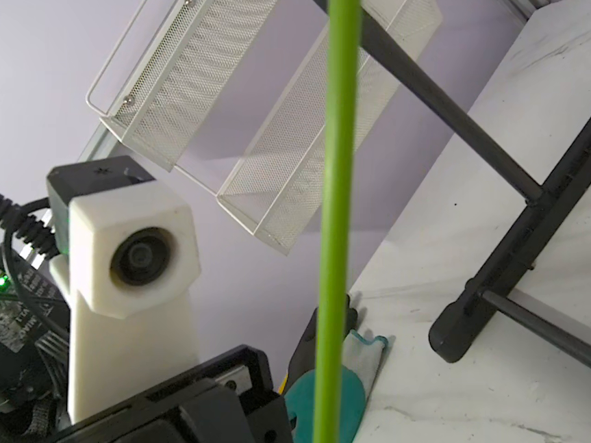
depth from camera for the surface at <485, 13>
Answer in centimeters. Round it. 71 centimeters
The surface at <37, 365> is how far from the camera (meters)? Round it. 0.20 meters
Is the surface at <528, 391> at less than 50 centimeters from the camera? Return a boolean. True
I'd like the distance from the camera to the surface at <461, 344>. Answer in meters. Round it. 0.42 meters
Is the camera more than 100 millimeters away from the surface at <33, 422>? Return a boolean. True
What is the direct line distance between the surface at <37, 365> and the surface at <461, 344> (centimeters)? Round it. 35 centimeters
